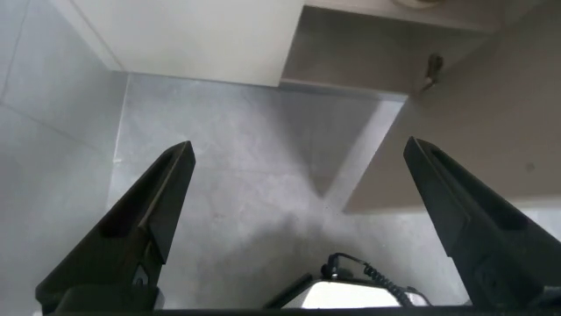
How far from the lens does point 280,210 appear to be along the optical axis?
0.840m

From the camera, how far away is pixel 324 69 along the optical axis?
2.530 ft

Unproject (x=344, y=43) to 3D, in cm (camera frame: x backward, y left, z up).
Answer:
(-78.1, -18.1, 33.9)

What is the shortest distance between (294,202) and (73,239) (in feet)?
1.876

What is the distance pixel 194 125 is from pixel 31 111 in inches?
15.73

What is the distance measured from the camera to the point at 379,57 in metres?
0.792

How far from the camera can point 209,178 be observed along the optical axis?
822mm

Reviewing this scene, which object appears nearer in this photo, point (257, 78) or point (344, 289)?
point (344, 289)

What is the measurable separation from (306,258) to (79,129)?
2.215 ft

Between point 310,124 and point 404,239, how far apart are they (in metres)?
0.474

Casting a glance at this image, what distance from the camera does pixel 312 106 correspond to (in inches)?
35.20

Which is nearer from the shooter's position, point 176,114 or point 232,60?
point 232,60

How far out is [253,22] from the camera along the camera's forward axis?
0.506m

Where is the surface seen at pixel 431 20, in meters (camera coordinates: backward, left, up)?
(-0.480, -0.266, 0.251)

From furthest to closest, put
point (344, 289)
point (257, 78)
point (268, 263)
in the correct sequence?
1. point (268, 263)
2. point (257, 78)
3. point (344, 289)

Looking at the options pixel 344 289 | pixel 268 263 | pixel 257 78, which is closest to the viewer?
pixel 344 289

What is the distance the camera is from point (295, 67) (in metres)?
0.756

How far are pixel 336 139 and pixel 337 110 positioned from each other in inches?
3.79

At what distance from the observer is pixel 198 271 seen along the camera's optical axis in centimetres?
78.6

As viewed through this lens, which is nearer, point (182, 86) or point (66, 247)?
point (66, 247)

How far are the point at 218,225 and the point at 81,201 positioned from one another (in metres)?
0.347

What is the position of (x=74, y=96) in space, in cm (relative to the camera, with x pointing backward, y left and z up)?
(-58.3, 43.7, 14.3)

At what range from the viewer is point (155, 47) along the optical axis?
1.930 ft
